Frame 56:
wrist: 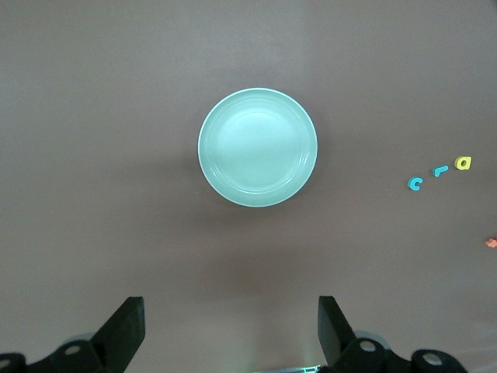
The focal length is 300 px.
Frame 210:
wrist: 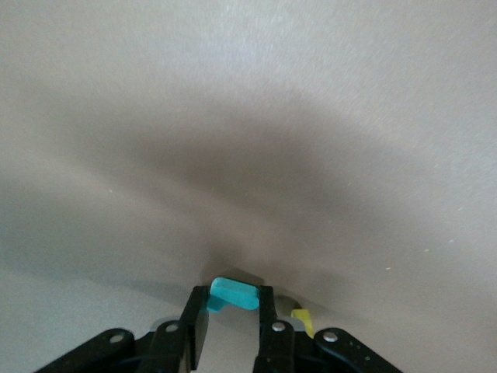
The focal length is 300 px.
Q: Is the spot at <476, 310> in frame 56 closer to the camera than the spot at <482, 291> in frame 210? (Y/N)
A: N
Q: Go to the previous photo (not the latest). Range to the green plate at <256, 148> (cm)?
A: 51.4cm
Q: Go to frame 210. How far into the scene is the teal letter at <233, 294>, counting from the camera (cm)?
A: 14.8cm
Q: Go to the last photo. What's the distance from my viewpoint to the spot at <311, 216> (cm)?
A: 14.5cm
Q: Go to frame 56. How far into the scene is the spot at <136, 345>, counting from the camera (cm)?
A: 14.0cm
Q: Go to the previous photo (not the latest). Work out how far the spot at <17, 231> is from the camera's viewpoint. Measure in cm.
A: 53.5cm
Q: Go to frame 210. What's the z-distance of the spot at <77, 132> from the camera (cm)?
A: 13.1cm
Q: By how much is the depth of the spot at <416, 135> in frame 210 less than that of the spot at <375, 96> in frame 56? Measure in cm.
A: 37.4cm
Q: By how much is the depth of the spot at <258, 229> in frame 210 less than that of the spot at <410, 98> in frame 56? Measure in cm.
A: 36.4cm
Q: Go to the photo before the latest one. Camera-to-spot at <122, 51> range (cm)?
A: 46.4cm
